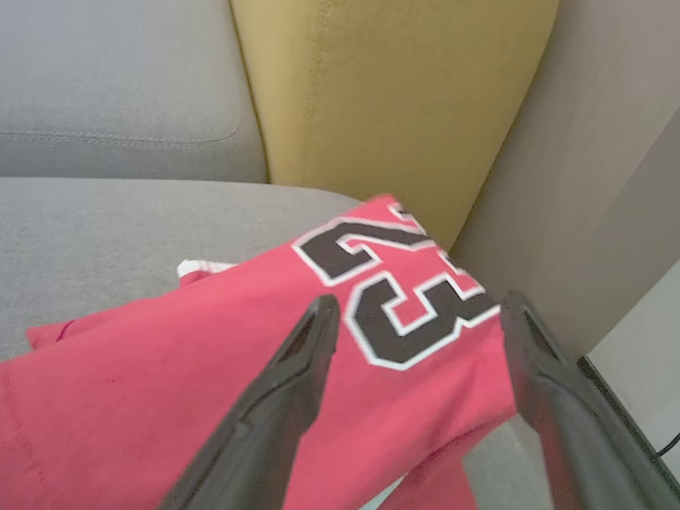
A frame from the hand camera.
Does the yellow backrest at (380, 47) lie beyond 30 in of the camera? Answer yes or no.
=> no
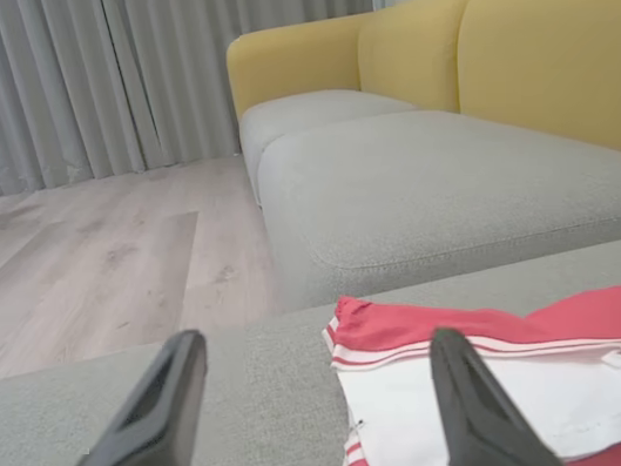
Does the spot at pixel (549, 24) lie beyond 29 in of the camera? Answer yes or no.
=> yes
